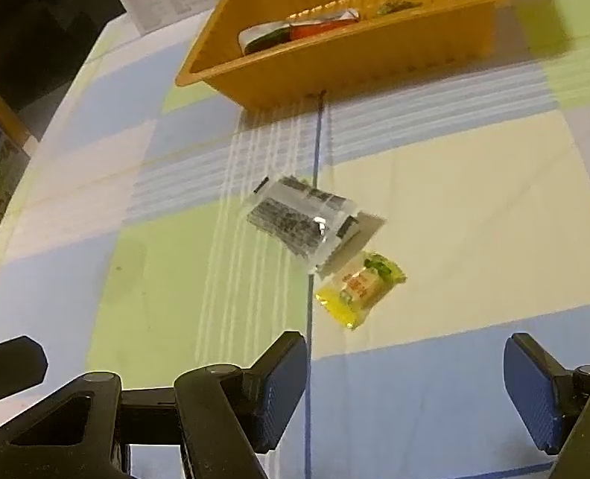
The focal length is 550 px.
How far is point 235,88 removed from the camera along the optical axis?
44.4 centimetres

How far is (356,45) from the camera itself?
1.267 ft

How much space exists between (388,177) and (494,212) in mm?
79

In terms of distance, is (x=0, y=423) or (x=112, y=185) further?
(x=112, y=185)

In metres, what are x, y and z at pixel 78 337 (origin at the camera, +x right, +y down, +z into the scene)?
(-0.167, 0.074, 0.398)

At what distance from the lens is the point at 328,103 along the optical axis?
0.437 metres

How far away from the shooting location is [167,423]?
0.091 m

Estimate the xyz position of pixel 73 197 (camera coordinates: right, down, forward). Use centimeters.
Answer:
(-22.4, -3.9, 52.8)

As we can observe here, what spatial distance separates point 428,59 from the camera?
397 mm

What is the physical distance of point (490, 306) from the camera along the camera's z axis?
267mm

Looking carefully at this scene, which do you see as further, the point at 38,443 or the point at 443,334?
the point at 443,334

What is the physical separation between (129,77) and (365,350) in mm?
499

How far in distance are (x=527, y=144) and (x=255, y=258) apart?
0.189 m

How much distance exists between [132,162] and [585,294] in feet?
1.358

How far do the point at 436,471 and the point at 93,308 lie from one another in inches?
11.32

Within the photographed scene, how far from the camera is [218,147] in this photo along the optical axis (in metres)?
0.465

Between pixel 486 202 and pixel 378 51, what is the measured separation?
15.5cm

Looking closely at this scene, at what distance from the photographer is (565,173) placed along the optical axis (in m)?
0.293

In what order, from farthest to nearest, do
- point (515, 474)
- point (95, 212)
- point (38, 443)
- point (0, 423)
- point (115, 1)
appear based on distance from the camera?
point (115, 1), point (95, 212), point (0, 423), point (515, 474), point (38, 443)

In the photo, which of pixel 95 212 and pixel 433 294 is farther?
pixel 95 212

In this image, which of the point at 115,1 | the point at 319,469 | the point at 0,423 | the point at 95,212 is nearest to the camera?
the point at 319,469

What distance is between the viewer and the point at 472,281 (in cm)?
28.2

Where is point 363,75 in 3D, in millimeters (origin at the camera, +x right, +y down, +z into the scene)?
(51, -128, 420)
